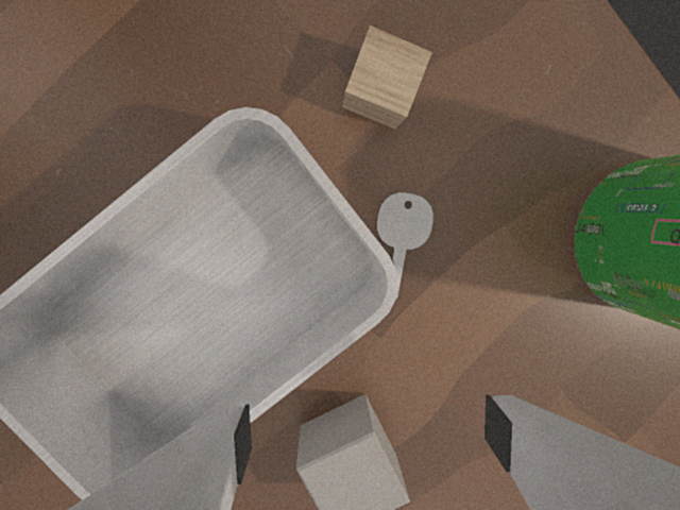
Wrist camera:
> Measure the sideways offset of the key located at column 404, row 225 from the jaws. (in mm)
Right 25 millimeters
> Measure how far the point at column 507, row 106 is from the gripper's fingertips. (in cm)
15.5 centimeters
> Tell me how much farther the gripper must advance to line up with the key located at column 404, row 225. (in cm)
8.4 centimeters
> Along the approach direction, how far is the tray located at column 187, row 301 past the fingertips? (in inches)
3.2 inches
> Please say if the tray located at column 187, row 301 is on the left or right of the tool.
Left
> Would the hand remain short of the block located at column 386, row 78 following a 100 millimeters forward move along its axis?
No
